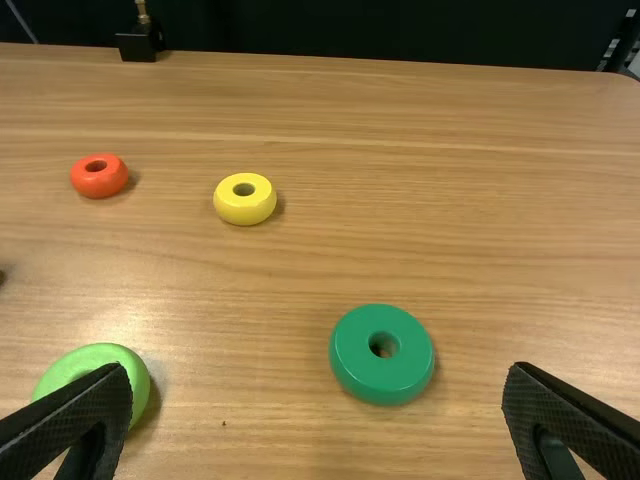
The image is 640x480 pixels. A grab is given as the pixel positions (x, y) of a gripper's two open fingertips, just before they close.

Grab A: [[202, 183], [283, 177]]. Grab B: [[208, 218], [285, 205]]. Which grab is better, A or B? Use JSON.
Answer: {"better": "B", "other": "slips"}

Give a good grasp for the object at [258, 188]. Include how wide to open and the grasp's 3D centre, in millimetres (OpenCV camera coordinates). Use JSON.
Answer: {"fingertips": [[202, 209], [289, 201]], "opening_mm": 69, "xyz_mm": [-53, -29, 310]}

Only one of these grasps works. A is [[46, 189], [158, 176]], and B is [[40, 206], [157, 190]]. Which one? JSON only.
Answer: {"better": "A", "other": "slips"}

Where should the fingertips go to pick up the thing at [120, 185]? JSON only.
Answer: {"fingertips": [[61, 194], [141, 170]]}

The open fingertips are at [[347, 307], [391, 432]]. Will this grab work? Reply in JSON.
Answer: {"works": true}

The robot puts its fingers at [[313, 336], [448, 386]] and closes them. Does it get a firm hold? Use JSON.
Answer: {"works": true}

